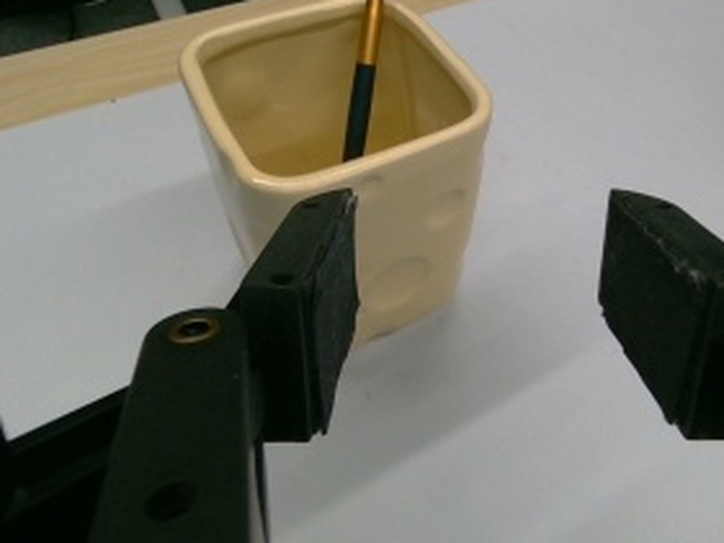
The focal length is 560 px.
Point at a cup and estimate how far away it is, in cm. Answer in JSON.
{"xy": [266, 68], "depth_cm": 20.1}
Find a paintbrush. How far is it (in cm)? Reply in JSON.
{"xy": [362, 99], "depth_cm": 20.5}
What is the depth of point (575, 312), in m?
0.255
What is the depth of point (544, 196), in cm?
29.7
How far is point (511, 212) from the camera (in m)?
0.288
